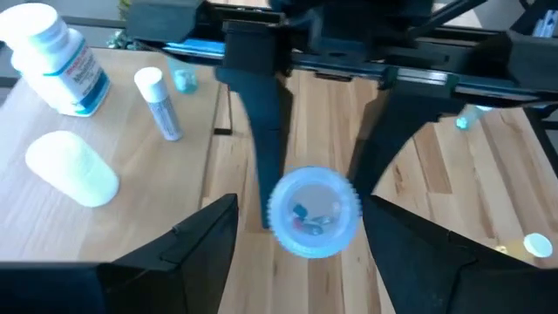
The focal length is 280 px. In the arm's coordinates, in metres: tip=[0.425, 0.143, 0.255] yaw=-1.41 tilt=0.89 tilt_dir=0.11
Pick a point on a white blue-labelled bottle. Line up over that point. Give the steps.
White blue-labelled bottle: pixel (53, 59)
Where the gripper would land: (307, 209)
Gap right in the image ~ -0.183 m
Gap up in the image ~ 0.138 m
Image right, in the arm's axes = (cos(yaw), sin(yaw)) = (cos(-1.41), sin(-1.41)) = (0.160, -0.987)
Image up, in the arm's axes = (-sin(yaw), cos(yaw)) = (0.987, 0.160)
Move = gap right * image right + gap up * image up = -0.183 * (0.160, -0.987) + 0.138 * (0.987, 0.160) = (0.107, 0.203) m
Goal = tip + move = (0.425, 0.143) + (0.107, 0.203) = (0.532, 0.346) m
Distance to move = sqrt(0.107**2 + 0.203**2) = 0.229 m
Lined up before moving (within 0.02 m)? 0.229 >= 0.02, so no
